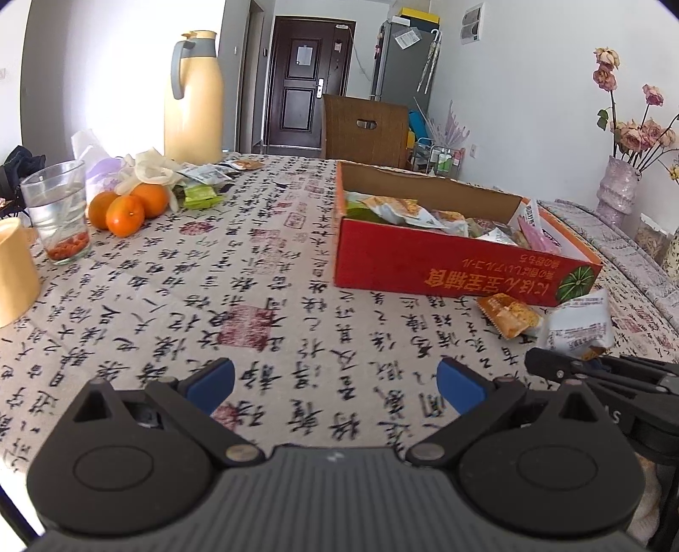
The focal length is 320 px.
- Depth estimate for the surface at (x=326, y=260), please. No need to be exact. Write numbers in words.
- thirty-four centimetres
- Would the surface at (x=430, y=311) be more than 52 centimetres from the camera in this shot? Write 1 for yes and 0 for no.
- 0
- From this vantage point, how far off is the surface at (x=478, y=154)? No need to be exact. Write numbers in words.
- one hundred seventy-nine centimetres
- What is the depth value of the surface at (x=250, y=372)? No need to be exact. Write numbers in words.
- twenty centimetres
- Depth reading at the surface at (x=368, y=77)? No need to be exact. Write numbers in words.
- three hundred ninety-five centimetres
